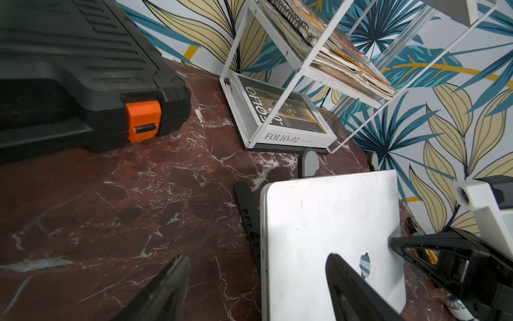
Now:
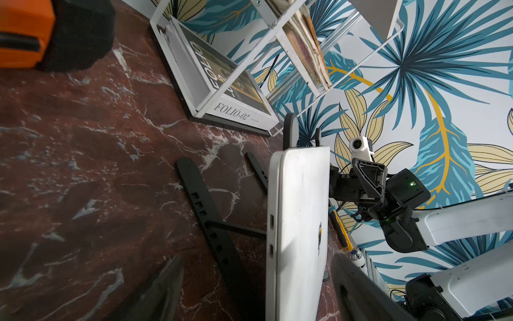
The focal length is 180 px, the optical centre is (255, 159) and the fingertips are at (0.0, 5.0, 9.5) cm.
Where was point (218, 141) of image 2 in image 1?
[268, 165]
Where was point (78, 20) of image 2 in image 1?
[171, 108]
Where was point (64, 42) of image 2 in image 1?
[166, 121]
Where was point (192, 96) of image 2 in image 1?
[246, 130]
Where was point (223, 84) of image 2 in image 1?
[267, 118]
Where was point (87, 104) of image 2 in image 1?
[178, 151]
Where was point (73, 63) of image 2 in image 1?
[171, 128]
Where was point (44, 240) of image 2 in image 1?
[154, 235]
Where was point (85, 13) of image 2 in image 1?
[174, 103]
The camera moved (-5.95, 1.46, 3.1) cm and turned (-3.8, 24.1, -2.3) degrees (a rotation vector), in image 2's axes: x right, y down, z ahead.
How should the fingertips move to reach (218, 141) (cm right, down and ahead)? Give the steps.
In image 1: (268, 165)
Lens distortion: small
Without the rotation = (268, 165) rotated by (3.8, -24.1, 2.3) degrees = (190, 152)
Parallax in x = 190 - 218 = -28 px
Pixels from centre = 190 - 255 = -65 px
Depth = (focal length · move right - pixels from centre · move ahead) / parallax = (180 · (-5.95) - (-65) · 3.1) / (-28) = (-1071 - (-201.5)) / (-28) = -869.5 / (-28) = 31.1 cm
Right of the camera ≈ -6.5 cm
Down from the camera ≈ -3.0 cm
Offset = (right, down, depth) - fingertips = (-6.5, -3.0, 31.1) - (0.0, 5.0, 9.5) = (-6.5, -8.0, 21.6) cm
Between the fingers? no
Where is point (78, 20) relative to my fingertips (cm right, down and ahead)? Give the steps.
In image 1: (171, 108)
Lens distortion: small, but non-square pixels can throw off triangulation
Estimated depth ≈ 13.4 cm
Right of the camera ≈ -13.3 cm
Down from the camera ≈ -9.8 cm
Offset = (right, down, depth) - fingertips = (-13.3, -9.8, 13.4) - (0.0, 5.0, 9.5) = (-13.3, -14.8, 3.9) cm
Between the fingers? no
